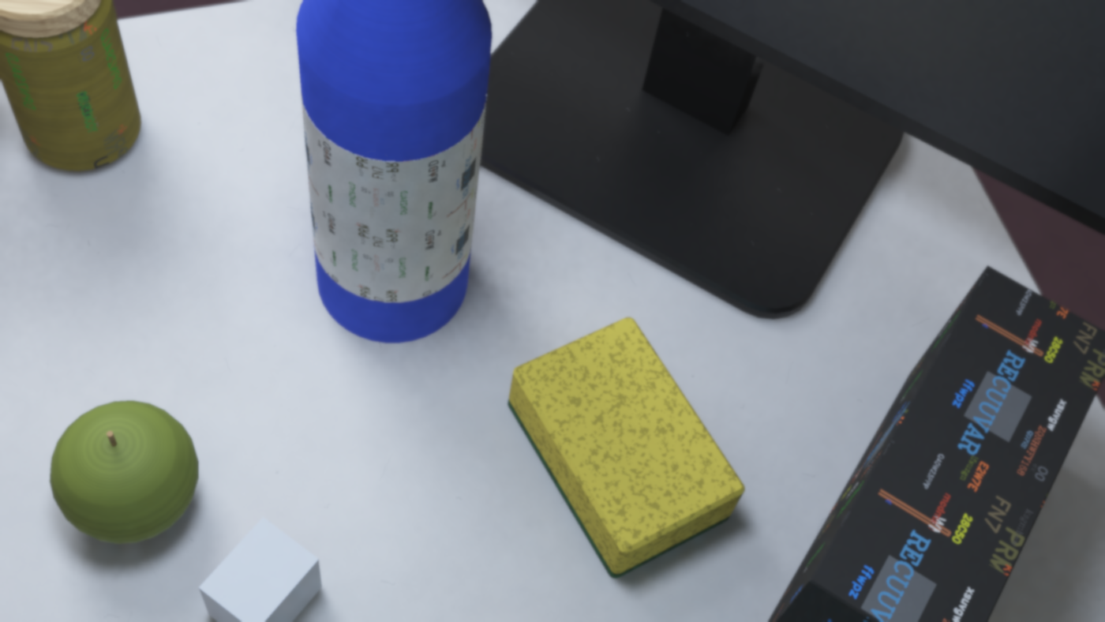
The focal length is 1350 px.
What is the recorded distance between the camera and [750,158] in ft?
2.414

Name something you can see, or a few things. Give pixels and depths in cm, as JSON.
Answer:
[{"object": "sponge", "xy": [623, 446], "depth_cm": 61.1}]

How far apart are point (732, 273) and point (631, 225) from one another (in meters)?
0.058

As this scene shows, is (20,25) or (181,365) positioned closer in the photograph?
(20,25)

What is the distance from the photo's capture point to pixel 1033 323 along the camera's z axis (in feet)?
1.923

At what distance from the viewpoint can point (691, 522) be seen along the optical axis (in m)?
0.602

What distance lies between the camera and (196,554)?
60.3cm

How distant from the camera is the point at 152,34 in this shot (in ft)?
2.453

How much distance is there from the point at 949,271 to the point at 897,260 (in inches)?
1.12

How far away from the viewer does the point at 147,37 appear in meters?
0.746

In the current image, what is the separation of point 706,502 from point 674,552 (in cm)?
3.9

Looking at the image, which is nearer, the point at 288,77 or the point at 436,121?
the point at 436,121

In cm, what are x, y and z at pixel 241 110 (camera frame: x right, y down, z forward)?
(-16.8, -10.8, 72.8)

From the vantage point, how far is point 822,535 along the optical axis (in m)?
0.601

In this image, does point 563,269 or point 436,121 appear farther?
point 563,269

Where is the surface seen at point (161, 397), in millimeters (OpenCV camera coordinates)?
(-185, 41, 639)

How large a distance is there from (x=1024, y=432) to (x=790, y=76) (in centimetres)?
28.5

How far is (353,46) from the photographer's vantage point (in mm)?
496
